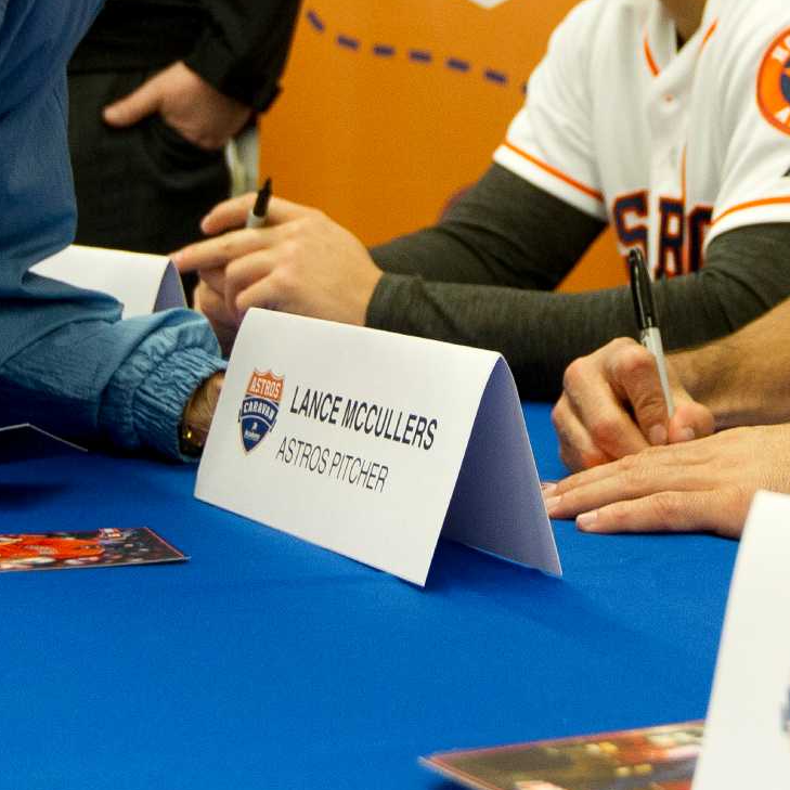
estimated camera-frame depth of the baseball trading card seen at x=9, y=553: 1.77 m
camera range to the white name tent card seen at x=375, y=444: 1.81 m
